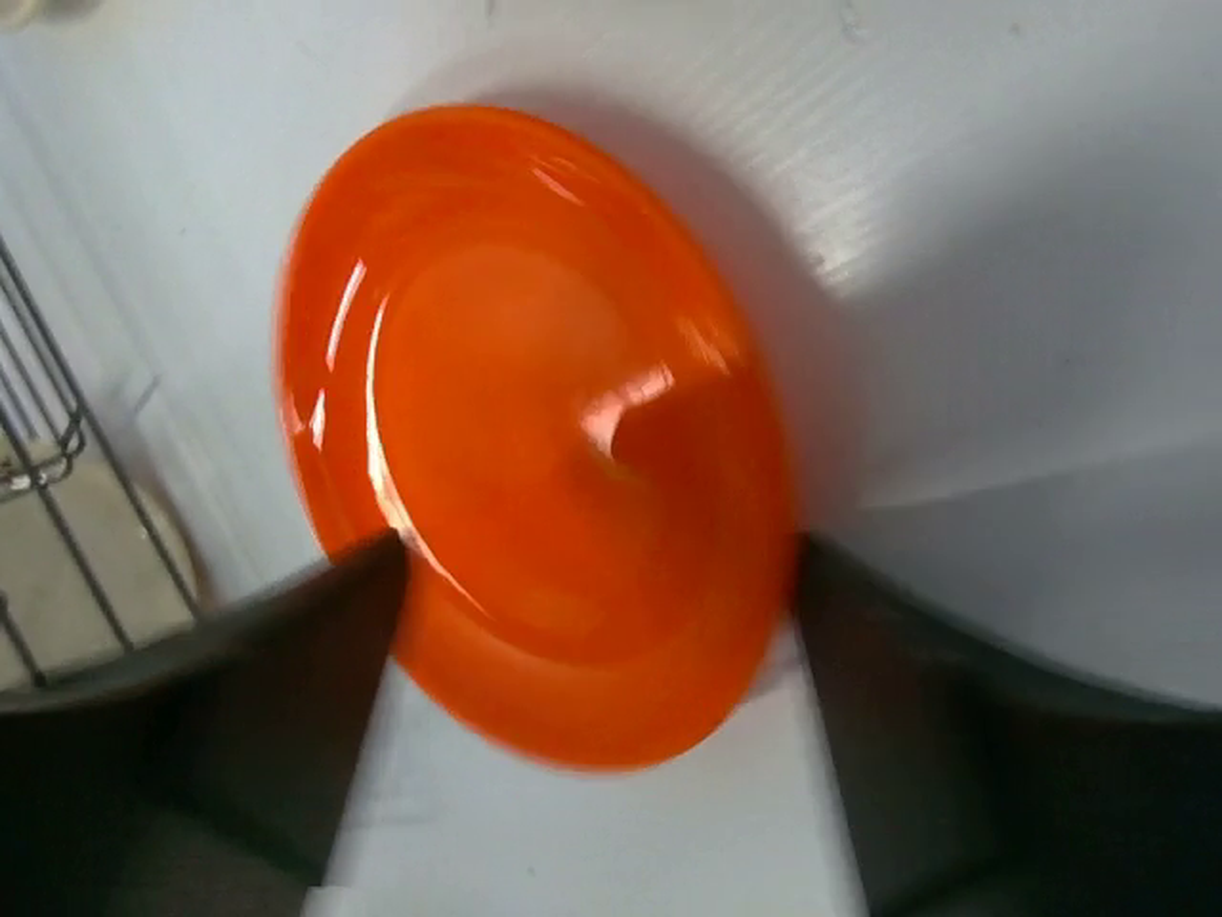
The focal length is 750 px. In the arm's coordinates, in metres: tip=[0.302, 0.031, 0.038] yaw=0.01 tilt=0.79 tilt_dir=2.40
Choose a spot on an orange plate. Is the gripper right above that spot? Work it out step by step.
Orange plate: pixel (520, 363)
Going straight down, the gripper lands at: (645, 520)
Offset right in the image: about -0.034 m
Offset up in the image: about 0.029 m
Image right, in the arm's axes = (cos(yaw), sin(yaw)) = (cos(0.01), sin(0.01)) = (1.000, 0.010)
Image up, in the arm's axes = (-sin(yaw), cos(yaw)) = (-0.010, 1.000)
Move = offset right * image right + offset up * image up = -0.034 * (1.000, 0.010) + 0.029 * (-0.010, 1.000) = (-0.034, 0.029) m
New position = tip + move = (0.302, 0.031) + (-0.034, 0.029) = (0.268, 0.060) m
Length of the move = sqrt((-0.034)^2 + 0.029^2) = 0.045 m
Lined up (within 0.02 m)? 0.045 >= 0.02, so no
